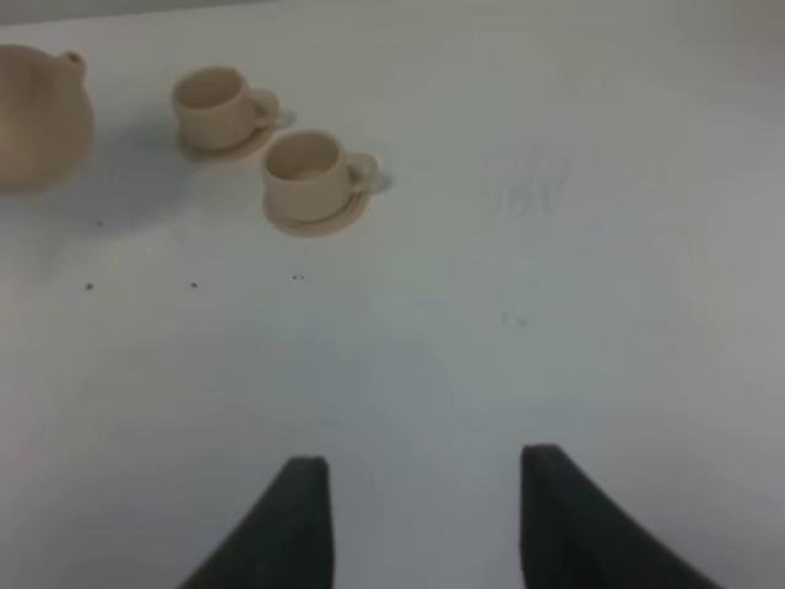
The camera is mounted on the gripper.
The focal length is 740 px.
Q1. Would lining up on the brown teapot at x=44, y=103 mean heading right?
A1. no

Q2. how far forward along the gripper's pointing direction is the brown teapot at x=44, y=103 relative to the finger tips
[cm]
A2. 34

